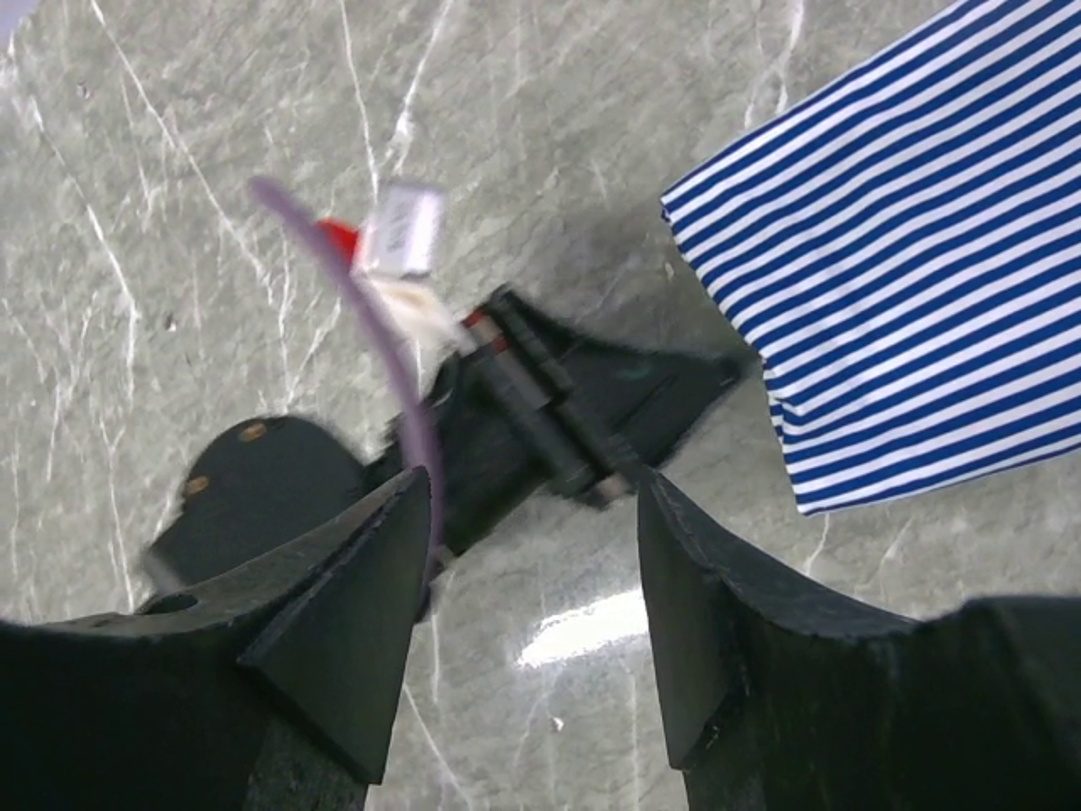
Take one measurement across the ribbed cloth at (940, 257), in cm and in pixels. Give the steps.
True size: about 19.0 cm
Endpoints: (854, 70), (1035, 461)
Size in the image = sqrt((1035 - 854)^2 + (461 - 70)^2) = 431 px
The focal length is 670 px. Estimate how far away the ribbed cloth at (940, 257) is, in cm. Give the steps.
Distance from the camera = focal length * true size / size in the image = 670 * 19.0 / 431 = 29.5 cm
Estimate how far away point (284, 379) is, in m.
0.443
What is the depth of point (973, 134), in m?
0.283
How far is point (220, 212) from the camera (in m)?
0.455
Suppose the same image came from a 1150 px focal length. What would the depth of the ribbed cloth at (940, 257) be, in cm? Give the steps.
Distance from the camera = focal length * true size / size in the image = 1150 * 19.0 / 431 = 50.7 cm
